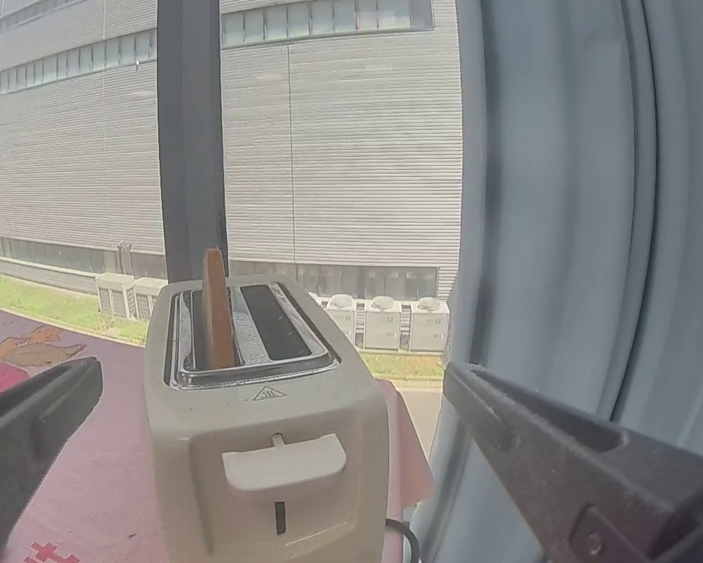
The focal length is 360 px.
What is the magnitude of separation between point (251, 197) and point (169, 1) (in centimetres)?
48.0

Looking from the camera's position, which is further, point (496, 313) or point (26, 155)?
point (26, 155)

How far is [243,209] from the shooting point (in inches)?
31.17

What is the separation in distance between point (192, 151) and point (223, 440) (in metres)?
0.68

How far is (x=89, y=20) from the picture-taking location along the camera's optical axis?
2.130 feet

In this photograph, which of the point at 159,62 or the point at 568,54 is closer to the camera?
the point at 568,54

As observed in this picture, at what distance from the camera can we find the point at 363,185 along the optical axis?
0.74 m

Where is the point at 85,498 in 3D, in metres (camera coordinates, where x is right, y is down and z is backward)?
(-0.207, 0.200, -0.246)

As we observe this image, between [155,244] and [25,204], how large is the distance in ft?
1.88

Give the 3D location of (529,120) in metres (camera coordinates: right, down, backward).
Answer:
(0.245, -0.197, -0.437)

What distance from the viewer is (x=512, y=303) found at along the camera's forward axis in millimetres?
519

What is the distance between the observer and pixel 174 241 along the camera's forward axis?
28.81 inches

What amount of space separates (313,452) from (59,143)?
3.655 ft

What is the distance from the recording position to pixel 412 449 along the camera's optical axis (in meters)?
0.34

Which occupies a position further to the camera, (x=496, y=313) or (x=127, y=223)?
(x=127, y=223)

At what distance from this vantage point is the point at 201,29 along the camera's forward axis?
61.0cm

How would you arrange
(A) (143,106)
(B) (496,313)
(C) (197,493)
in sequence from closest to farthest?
(C) (197,493)
(B) (496,313)
(A) (143,106)

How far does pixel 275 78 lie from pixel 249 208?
0.30m

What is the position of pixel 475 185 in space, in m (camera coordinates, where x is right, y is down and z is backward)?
(0.176, -0.126, -0.496)

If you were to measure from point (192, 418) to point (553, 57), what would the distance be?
0.54m

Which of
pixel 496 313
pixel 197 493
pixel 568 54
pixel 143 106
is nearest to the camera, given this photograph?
pixel 197 493

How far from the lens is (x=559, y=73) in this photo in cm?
40.0

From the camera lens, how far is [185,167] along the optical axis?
666 mm
